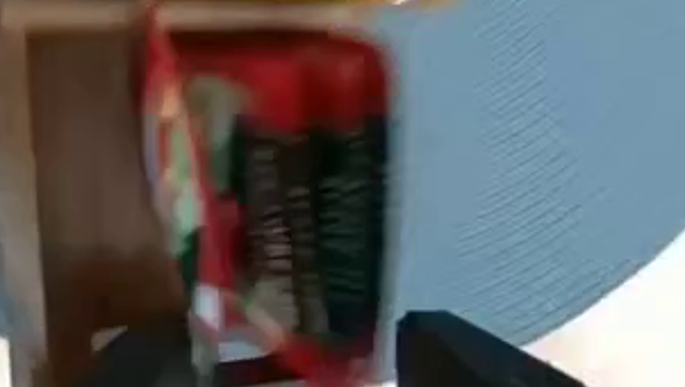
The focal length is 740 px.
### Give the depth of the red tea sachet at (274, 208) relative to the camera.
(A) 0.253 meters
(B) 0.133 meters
B

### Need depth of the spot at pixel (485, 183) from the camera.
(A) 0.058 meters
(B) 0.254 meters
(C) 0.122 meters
B

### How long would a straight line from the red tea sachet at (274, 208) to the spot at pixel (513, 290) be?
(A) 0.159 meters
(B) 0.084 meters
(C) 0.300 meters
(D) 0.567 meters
A

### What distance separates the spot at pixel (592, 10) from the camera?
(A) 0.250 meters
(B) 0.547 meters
A

